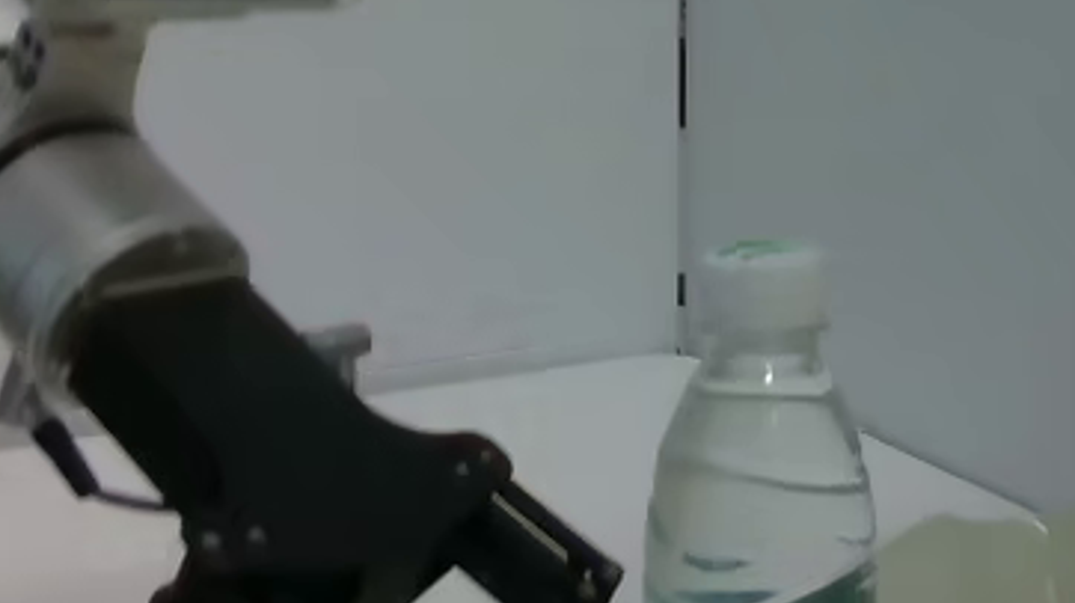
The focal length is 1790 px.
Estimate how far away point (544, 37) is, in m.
1.006
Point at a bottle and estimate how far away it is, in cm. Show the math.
Location: (758, 533)
Edge pixels: (651, 503), (871, 503)
Span in pixels = 871 - 651 = 220 px
Actual span ≈ 5.7 cm
Depth = focal length × actual span / span in pixels = 1790 × 5.7 / 220 = 46.4 cm
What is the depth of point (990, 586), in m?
0.600
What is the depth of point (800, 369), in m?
0.465
